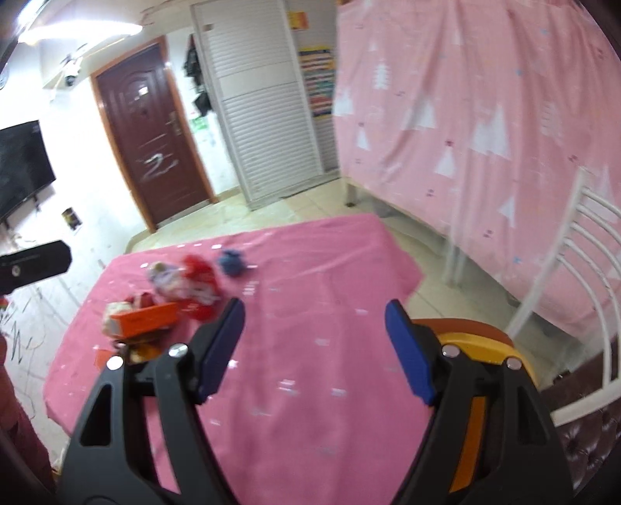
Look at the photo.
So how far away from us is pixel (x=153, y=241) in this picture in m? 2.17 m
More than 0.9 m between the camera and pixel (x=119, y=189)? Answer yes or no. yes
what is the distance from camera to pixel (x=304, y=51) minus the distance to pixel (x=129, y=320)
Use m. 1.41 m
